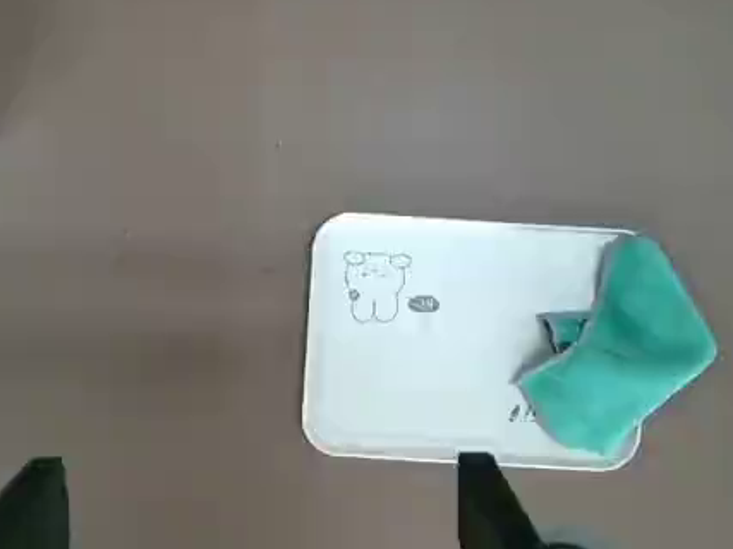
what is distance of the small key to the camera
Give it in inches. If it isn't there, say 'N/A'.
N/A
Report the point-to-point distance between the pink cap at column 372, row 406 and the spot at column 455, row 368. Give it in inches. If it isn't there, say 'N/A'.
N/A
is there a green cloth here
Write 1 for yes and 0 for no.
1
